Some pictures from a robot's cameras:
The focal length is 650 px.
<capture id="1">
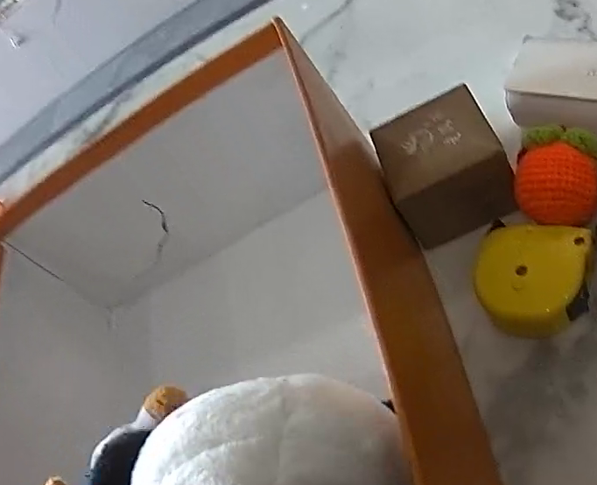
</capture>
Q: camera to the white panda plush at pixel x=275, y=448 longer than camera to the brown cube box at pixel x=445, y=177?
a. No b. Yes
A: a.
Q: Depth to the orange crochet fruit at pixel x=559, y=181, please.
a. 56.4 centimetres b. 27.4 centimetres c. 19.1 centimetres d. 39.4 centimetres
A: b.
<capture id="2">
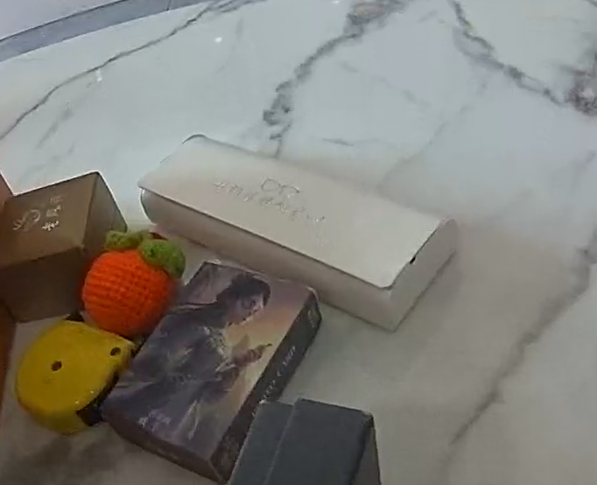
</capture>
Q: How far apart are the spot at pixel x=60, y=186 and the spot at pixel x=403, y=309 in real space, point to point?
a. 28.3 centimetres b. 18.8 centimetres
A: b.
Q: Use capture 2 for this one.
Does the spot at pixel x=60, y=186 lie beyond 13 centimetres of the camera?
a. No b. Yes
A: b.
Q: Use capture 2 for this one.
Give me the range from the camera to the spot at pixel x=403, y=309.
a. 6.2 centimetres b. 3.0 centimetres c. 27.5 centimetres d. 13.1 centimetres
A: c.
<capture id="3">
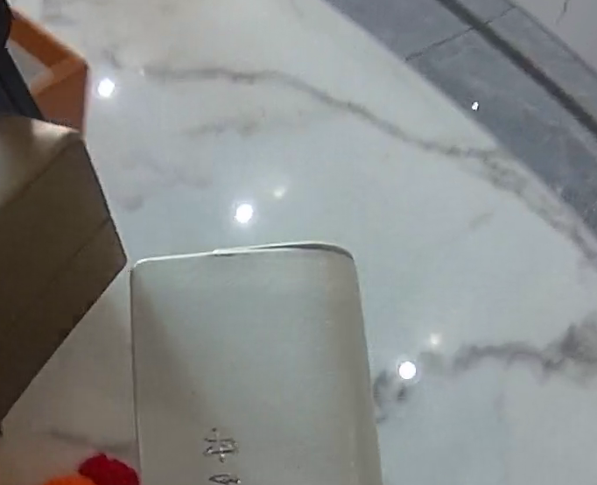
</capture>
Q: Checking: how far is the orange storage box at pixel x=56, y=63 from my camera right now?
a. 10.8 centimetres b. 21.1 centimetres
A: b.
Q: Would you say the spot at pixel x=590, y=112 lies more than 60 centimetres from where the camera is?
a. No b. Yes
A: b.
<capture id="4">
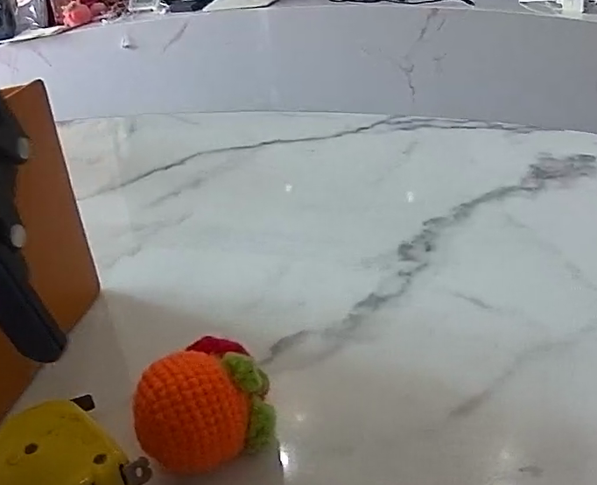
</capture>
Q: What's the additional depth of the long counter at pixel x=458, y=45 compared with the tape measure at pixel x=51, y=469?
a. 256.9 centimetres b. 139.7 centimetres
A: b.
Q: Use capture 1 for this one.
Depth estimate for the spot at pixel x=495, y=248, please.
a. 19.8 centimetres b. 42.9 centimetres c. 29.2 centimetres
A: c.
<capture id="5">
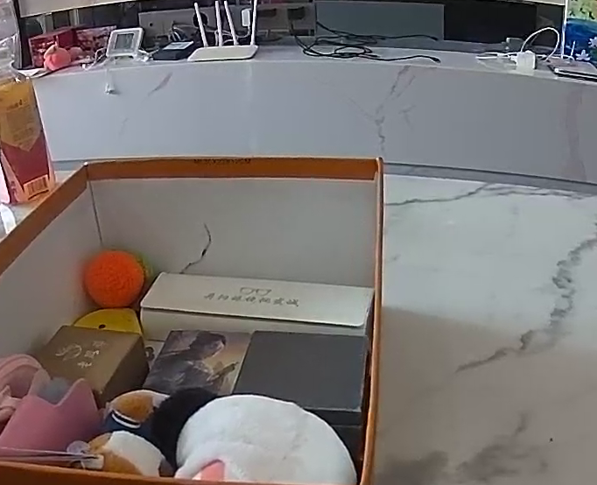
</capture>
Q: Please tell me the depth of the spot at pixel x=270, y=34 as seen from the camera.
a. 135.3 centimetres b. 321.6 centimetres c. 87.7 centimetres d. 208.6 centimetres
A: d.
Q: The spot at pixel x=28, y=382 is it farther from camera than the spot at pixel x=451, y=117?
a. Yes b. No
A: b.
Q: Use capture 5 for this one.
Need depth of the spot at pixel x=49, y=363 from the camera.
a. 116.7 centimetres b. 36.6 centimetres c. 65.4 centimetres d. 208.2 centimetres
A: b.
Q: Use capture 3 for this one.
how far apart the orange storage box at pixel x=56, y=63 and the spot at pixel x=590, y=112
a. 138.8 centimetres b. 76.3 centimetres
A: a.
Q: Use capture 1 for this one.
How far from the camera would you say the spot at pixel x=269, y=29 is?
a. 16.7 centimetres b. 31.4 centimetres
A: b.
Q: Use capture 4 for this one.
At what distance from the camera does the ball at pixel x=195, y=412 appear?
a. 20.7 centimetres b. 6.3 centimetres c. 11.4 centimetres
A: a.
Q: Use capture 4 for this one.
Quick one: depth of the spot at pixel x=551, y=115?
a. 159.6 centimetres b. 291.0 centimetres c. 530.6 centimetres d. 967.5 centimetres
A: a.
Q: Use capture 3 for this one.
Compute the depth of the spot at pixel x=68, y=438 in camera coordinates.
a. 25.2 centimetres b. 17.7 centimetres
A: a.
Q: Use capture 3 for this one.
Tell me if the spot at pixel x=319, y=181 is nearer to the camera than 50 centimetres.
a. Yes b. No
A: a.
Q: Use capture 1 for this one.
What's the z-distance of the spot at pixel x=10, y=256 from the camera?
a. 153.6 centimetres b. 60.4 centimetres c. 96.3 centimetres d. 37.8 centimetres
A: d.
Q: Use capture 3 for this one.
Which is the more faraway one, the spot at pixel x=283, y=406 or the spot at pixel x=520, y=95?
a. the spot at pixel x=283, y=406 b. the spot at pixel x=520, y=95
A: b.
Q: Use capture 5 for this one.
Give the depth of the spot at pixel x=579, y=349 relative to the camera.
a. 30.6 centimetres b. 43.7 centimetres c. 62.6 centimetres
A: b.
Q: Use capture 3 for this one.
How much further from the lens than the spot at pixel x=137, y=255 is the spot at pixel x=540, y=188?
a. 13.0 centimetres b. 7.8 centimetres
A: a.
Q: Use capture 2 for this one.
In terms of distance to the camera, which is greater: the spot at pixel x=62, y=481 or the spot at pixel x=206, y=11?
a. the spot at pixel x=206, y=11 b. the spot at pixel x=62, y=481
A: a.
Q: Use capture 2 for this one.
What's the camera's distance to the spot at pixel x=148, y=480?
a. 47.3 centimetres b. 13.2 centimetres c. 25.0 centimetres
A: c.
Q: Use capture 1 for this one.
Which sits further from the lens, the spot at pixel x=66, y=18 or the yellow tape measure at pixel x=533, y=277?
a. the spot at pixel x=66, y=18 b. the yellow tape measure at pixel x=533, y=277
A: a.
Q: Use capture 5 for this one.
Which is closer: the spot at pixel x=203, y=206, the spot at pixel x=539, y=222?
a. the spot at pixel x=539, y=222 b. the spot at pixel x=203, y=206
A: b.
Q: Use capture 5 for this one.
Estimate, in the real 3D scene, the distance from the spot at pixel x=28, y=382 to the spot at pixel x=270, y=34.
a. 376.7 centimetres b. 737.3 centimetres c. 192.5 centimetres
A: c.
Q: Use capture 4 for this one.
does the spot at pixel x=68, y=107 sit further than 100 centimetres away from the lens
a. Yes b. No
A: a.
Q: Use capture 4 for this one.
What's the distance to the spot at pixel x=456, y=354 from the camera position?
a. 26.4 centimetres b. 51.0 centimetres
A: a.
